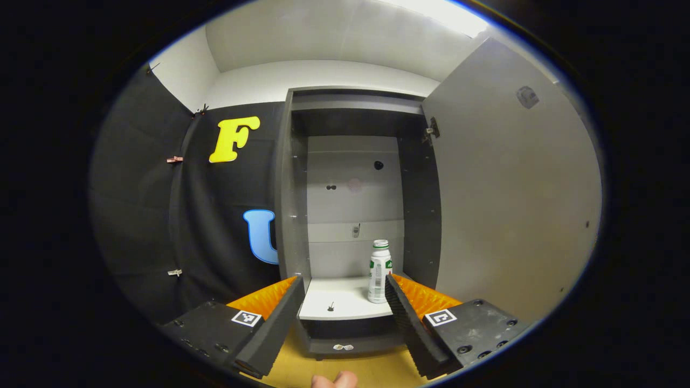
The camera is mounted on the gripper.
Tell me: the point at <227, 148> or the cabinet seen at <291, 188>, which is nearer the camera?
Going with the cabinet seen at <291, 188>.
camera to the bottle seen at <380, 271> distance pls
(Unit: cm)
Roughly 37.5 cm.
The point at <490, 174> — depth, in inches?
Close to 8.2 in.
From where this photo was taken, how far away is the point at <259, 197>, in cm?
About 75.9 cm.
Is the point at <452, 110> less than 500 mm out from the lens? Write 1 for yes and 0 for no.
1
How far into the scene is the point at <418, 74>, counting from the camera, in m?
Roughly 1.139 m from the viewpoint.
